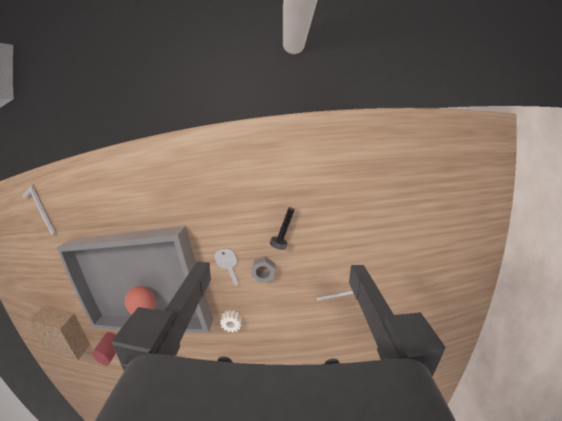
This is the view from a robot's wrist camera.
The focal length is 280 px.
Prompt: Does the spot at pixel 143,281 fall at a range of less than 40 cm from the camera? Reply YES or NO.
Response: YES

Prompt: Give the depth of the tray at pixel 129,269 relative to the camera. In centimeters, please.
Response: 32.5

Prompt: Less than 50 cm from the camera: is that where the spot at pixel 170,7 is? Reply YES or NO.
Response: NO

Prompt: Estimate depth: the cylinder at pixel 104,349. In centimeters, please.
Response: 33.1

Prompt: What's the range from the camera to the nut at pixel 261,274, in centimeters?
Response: 32.0

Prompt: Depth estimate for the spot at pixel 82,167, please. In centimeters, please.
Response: 28.6

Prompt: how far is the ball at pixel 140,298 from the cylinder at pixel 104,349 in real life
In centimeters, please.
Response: 15.1

